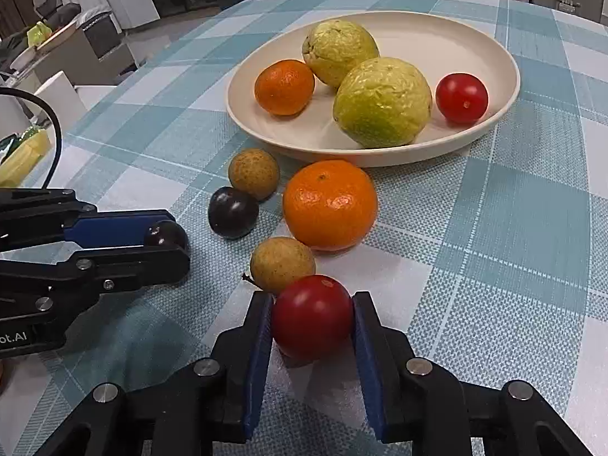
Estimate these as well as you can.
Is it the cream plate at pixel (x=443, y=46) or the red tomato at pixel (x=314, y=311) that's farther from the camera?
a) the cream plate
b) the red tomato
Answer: a) the cream plate
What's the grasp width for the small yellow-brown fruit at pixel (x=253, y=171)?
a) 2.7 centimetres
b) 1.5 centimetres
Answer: a) 2.7 centimetres
